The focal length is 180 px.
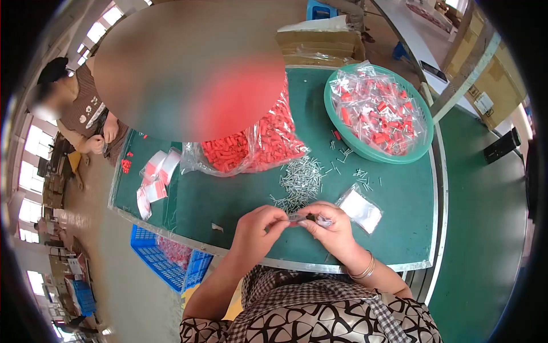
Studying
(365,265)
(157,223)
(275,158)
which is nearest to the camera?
(365,265)

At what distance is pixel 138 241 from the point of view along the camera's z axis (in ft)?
3.329

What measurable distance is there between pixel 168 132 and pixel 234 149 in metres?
0.285

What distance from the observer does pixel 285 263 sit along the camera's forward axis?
355 millimetres

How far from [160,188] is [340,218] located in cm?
48.3

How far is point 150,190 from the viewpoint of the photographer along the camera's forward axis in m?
0.447

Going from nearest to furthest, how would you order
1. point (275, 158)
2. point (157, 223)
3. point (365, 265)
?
point (365, 265)
point (275, 158)
point (157, 223)

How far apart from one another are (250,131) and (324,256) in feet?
1.057

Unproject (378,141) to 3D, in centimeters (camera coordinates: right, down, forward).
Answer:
(20.3, -7.4, 29.0)

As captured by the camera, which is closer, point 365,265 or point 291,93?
point 365,265

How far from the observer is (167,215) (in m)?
0.439

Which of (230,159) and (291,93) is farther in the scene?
(291,93)

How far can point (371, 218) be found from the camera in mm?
333

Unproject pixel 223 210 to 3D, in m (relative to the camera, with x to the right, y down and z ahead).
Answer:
(-0.122, 0.076, 0.412)

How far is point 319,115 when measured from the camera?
425 mm

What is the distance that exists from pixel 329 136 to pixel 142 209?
0.596 metres

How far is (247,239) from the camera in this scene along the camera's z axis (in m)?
0.253

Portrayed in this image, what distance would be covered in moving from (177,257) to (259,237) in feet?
3.969

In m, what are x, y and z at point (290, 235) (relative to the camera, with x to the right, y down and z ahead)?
(0.037, 0.124, 0.372)

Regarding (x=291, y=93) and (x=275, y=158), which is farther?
(x=291, y=93)

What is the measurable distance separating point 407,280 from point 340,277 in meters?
0.281

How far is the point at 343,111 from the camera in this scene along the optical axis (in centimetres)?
32.9

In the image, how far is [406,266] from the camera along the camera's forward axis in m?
0.294
